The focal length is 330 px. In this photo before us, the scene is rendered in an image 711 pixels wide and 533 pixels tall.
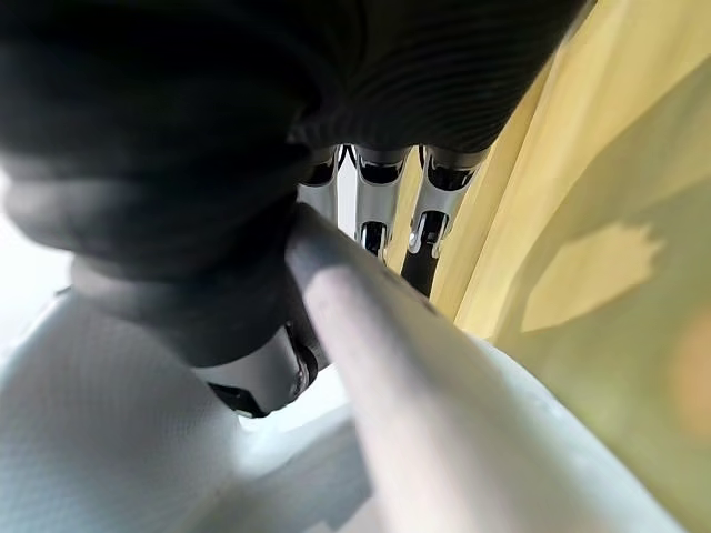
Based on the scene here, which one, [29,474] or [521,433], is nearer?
[521,433]

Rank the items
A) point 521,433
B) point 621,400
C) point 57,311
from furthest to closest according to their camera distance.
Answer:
point 621,400, point 57,311, point 521,433

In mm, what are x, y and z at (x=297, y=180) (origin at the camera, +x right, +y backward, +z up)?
(-9, -60, 18)

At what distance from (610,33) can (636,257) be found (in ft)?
0.281

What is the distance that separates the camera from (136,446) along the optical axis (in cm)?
9.8

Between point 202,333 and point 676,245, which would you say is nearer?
point 202,333

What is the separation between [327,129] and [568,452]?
82 mm

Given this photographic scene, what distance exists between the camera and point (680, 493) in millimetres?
84

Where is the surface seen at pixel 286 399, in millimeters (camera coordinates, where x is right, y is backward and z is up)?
(-16, -90, -32)

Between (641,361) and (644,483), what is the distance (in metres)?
0.035

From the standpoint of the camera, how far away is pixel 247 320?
6.8 cm

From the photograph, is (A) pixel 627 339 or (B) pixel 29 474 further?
(A) pixel 627 339

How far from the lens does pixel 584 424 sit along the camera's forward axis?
0.113m

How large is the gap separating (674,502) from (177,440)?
14.3 centimetres

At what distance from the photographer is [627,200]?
0.367ft

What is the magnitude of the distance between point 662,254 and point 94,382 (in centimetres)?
15.7

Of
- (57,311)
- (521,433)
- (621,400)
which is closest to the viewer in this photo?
(521,433)

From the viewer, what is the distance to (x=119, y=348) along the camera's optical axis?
0.084 metres

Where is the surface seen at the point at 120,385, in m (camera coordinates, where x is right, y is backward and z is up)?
(-0.059, -0.088, -0.028)

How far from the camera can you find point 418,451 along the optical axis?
5.0 centimetres

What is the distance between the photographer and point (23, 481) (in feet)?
0.258

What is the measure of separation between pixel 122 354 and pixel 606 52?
190mm

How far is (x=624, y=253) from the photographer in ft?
0.362
